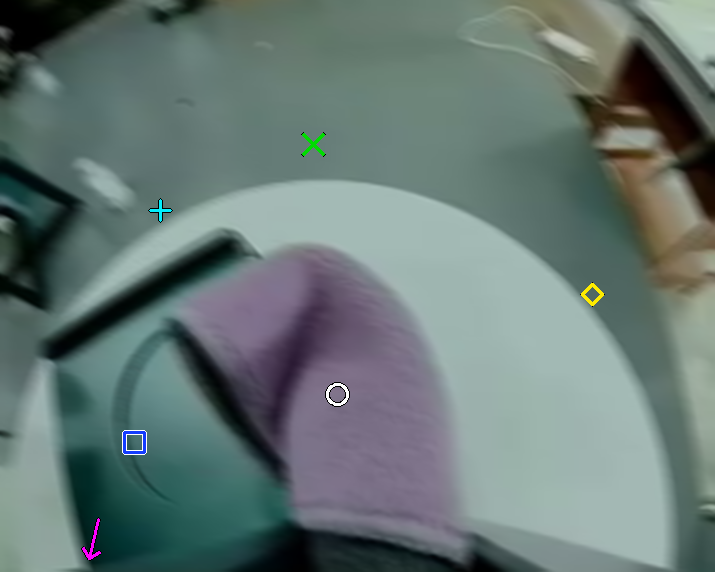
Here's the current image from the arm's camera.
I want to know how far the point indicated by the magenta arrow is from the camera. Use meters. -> 0.135 m
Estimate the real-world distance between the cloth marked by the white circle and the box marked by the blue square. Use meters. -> 0.131 m
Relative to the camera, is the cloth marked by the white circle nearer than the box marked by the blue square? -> Yes
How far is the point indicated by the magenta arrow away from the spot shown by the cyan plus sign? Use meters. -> 1.287 m
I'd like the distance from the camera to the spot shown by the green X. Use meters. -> 1.209 m
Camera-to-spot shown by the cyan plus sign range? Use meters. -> 1.221 m
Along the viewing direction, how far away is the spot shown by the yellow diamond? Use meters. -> 0.838 m
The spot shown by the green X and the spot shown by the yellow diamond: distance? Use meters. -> 0.985 m
